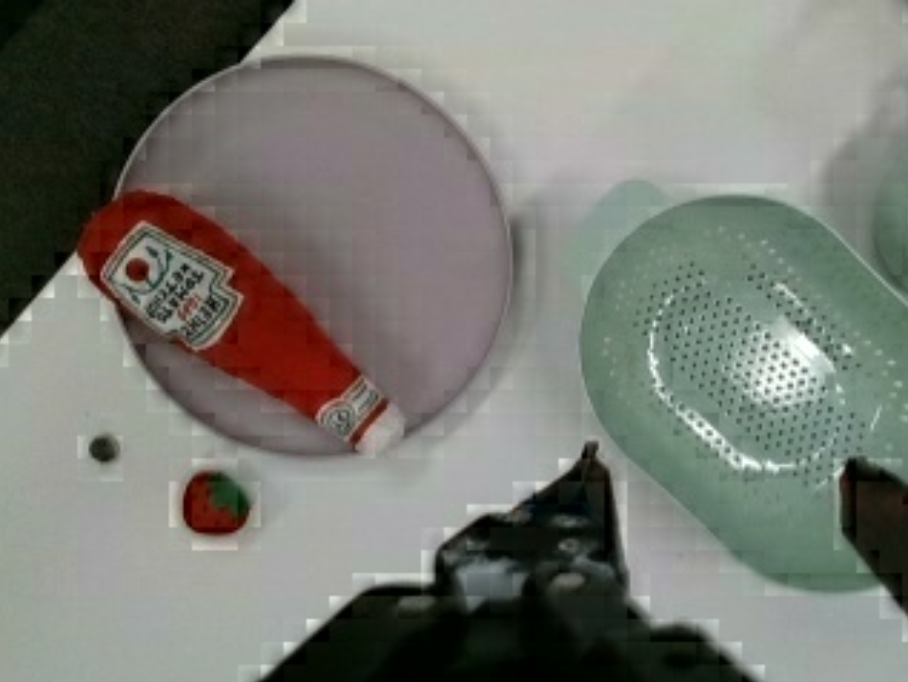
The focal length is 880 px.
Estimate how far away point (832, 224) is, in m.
0.573
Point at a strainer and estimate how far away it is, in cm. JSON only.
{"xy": [777, 379], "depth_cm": 52.6}
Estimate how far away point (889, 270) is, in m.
0.559
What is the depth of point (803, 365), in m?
0.523
